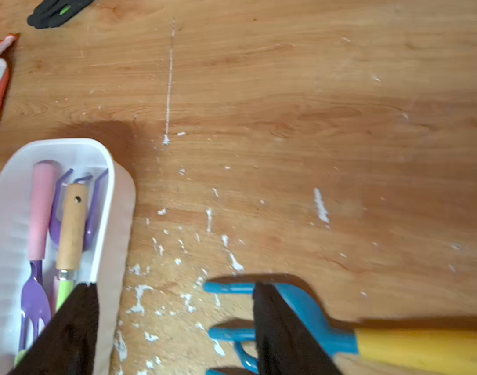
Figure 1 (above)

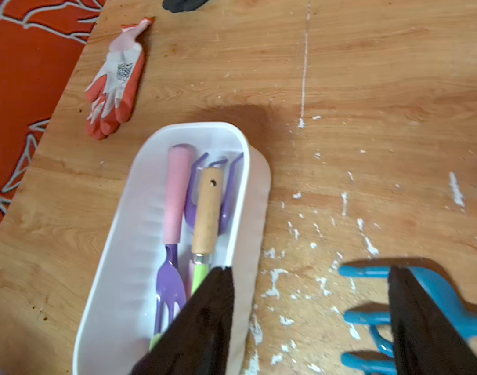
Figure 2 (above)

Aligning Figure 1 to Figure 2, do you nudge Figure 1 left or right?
right
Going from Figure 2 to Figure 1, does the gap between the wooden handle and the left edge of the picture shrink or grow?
shrink
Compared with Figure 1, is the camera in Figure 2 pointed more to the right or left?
left
